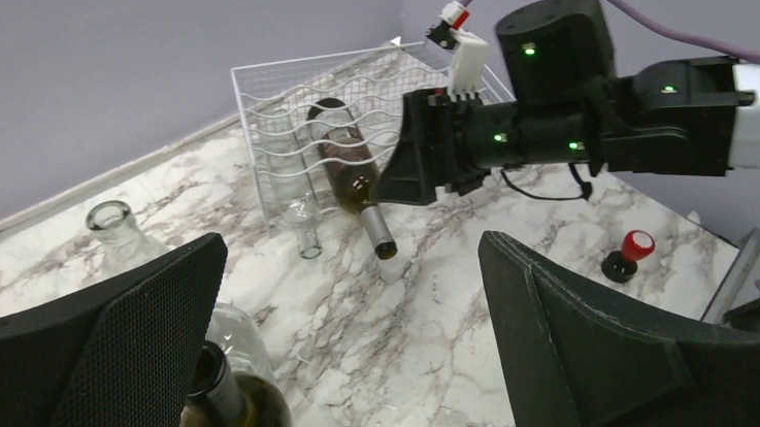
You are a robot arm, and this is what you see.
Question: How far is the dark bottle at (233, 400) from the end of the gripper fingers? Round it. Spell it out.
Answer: Six inches

